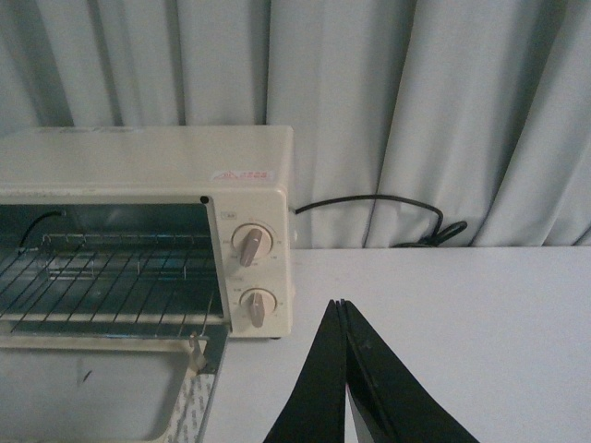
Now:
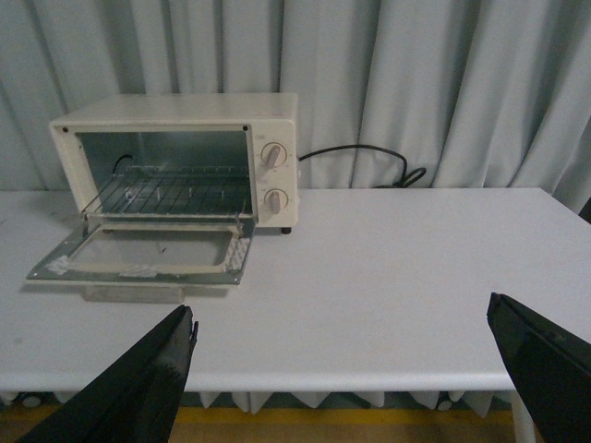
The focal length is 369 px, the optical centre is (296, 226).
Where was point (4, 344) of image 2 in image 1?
out of view
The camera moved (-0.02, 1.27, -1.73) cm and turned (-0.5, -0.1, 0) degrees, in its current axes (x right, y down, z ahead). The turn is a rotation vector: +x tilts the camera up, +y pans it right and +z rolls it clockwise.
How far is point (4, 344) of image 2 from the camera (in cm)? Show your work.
Match in image 1: out of view, so can't triangulate
Estimated depth ≈ 41.6 cm
